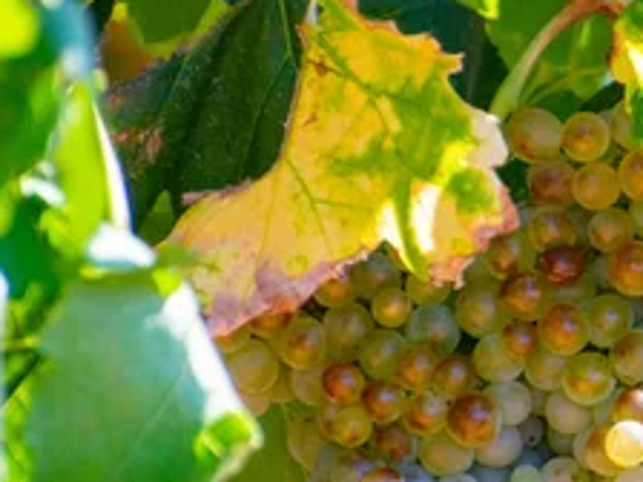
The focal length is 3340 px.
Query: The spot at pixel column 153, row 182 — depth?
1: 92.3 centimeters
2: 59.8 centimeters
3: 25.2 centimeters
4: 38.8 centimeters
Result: 1
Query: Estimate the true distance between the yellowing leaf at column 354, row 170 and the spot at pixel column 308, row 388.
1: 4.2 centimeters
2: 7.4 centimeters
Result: 2
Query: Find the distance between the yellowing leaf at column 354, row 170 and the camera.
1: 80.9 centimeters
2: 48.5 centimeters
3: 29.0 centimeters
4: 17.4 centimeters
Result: 1
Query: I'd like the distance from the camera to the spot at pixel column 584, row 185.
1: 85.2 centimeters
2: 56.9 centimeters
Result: 1
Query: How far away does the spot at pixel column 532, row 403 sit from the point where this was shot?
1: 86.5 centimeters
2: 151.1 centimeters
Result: 1
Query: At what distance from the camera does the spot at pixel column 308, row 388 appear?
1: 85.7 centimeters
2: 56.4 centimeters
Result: 1
